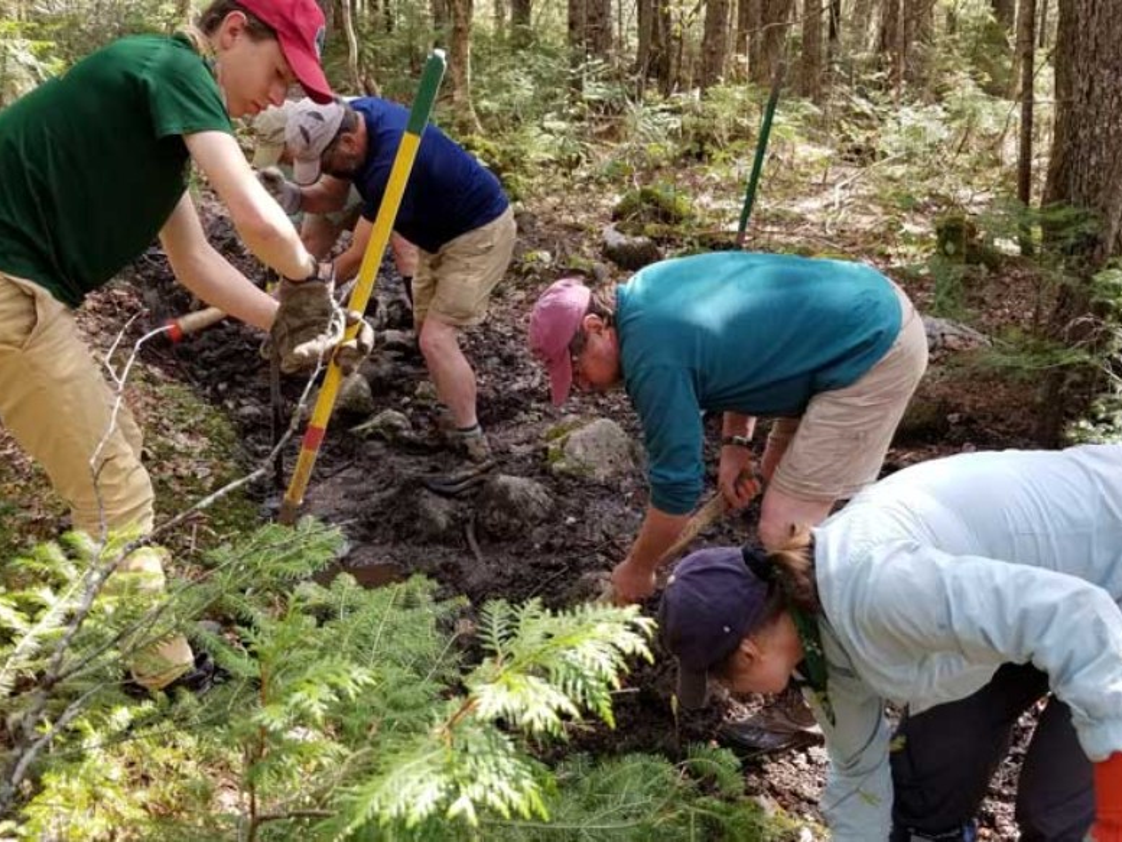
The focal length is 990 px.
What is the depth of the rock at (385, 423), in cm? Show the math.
Edge pixels: (353, 435), (408, 417)
Physical span ≈ 32.8 cm
Span in the image = √((408 - 353)² + (435 - 417)²) = 58 px
Distance from the camera = focal length · physical span / span in the image = 990 · 32.8 / 58 = 559.9 cm
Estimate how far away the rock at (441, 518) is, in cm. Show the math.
Edge pixels: (426, 490), (426, 538)
Physical span ≈ 23.1 cm
Span in the image = 538 - 490 = 48 px
Distance from the camera = focal length · physical span / span in the image = 990 · 23.1 / 48 = 476.4 cm
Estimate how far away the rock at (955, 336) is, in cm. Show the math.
Edge pixels: (928, 339), (989, 337)
Physical span ≈ 35.6 cm
Span in the image = √((989 - 928)² + (339 - 337)²) = 61 px
Distance from the camera = focal length · physical span / span in the image = 990 · 35.6 / 61 = 577.8 cm
